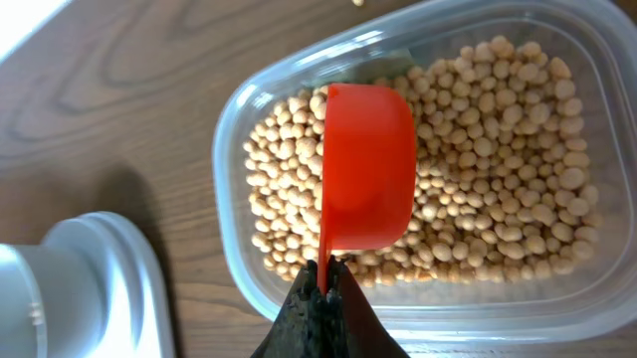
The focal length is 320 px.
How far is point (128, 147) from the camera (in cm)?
30.0
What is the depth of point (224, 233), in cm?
15.3
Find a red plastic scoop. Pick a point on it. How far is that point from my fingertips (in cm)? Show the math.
Where the fingertips would meet: at (314, 295), depth ≈ 9.5 cm
Red plastic scoop: at (370, 137), depth ≈ 9.5 cm
Ahead = object depth - fingertip depth = 9.5 - 9.5 = 0.0 cm
Right of the fingertips ≈ 1.6 cm
Down from the fingertips ≈ -4.6 cm
Distance = √(ahead² + right² + down²) = √(0.0² + 1.6² + (-4.6)²) = 4.9 cm
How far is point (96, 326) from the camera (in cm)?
24.0
